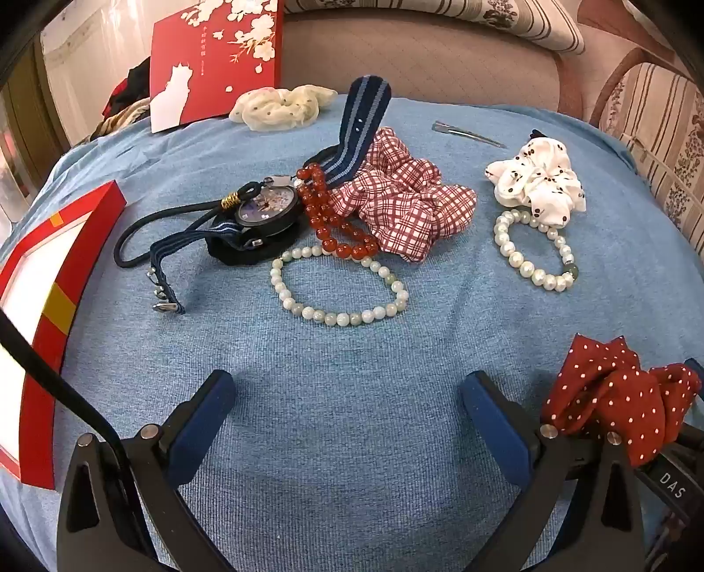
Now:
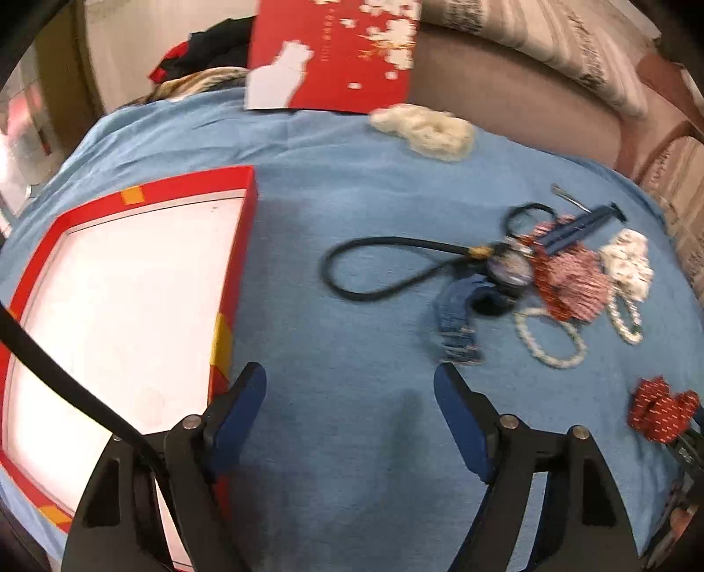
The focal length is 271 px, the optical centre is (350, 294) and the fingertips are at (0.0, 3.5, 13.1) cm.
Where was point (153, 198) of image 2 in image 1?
[66, 220]
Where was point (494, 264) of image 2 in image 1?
[248, 207]
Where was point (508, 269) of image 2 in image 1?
[263, 208]
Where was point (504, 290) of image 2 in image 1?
[249, 231]
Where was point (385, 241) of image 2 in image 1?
[163, 215]
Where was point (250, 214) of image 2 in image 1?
[105, 220]
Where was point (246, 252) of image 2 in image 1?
[101, 250]
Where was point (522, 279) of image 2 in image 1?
[273, 214]
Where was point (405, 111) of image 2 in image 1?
[249, 96]
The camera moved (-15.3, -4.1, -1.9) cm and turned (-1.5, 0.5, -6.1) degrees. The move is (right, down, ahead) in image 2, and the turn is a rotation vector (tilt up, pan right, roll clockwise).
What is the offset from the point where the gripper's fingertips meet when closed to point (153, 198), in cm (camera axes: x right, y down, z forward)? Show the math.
Match in image 1: (66, 220)
Lens distortion: too large to triangulate
Depth by eye ≈ 18.1 cm
Right of the camera ≈ -17.3 cm
Down from the camera ≈ -8.4 cm
Offset = (right, down, depth) − fingertips = (-17.3, -8.4, 18.1) − (0.0, 3.5, 13.1) = (-17.3, -11.9, 5.0) cm
Is that point where the fingertips would close? no
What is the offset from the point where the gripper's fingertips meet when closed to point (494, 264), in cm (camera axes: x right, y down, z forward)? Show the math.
Match in image 1: (248, 207)
Lens distortion: too large to triangulate
Depth by eye ≈ 15.4 cm
Right of the camera ≈ 9.2 cm
Down from the camera ≈ -1.9 cm
Offset = (right, down, depth) − fingertips = (9.2, -1.9, 15.4) − (0.0, 3.5, 13.1) = (9.2, -5.4, 2.3) cm
Is that point where the fingertips would close? no
